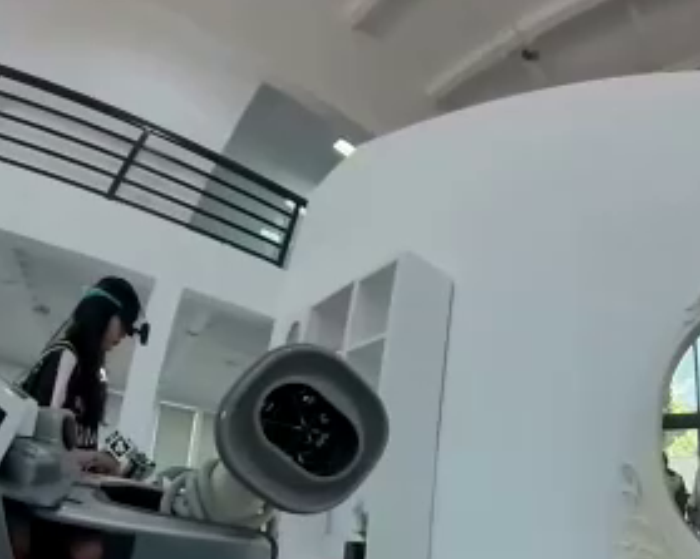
The spot at (372, 214) has a depth from the camera of two hundred forty-two centimetres.
The camera's distance to the spot at (257, 299) comes out to three hundred thirty-seven centimetres.
The spot at (620, 432) is at a depth of sixty-five centimetres.
Looking through the camera, the spot at (663, 259) is about seventy-five centimetres away.
